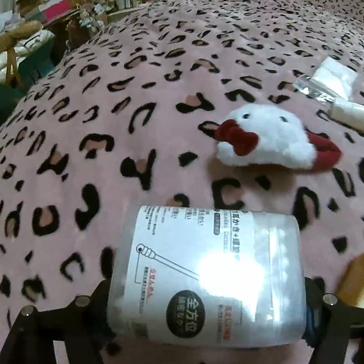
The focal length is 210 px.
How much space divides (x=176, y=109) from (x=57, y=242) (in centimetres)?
17.3

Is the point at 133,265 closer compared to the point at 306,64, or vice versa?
the point at 133,265

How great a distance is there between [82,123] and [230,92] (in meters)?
0.173

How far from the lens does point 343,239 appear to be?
13.1cm

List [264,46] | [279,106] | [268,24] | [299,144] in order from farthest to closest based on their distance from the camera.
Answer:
[268,24] > [264,46] > [279,106] > [299,144]

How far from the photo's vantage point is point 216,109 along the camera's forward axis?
0.676ft

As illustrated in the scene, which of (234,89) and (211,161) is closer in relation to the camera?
(211,161)

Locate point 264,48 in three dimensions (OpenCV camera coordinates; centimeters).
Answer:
(13.7, -24.3, 29.7)

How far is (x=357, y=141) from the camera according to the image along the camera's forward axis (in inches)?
6.72

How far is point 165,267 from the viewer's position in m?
0.075

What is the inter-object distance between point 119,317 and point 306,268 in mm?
135

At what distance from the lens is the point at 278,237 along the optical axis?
80 mm

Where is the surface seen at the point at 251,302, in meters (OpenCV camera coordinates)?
(0.025, 0.044, 0.065)

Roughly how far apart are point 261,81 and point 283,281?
24.2 cm

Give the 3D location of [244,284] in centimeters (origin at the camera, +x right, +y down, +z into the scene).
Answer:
(2.3, 3.8, 7.0)

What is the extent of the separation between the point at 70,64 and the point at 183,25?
0.801 ft

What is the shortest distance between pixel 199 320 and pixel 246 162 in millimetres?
109

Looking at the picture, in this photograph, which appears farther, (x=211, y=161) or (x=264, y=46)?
(x=264, y=46)

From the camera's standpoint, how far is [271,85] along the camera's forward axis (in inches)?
8.96

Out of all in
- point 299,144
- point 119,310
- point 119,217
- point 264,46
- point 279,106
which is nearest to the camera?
point 119,310

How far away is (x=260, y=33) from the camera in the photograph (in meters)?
0.344

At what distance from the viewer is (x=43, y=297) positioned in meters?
0.132

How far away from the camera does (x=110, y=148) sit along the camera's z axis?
197 mm
